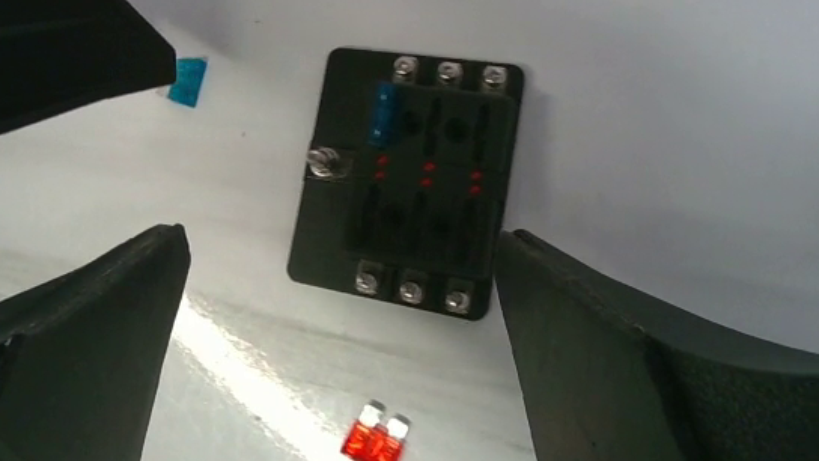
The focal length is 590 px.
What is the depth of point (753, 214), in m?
0.18
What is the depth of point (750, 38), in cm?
18.3
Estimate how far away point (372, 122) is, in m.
0.18
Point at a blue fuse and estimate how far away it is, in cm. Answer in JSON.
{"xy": [191, 68], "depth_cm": 23.5}
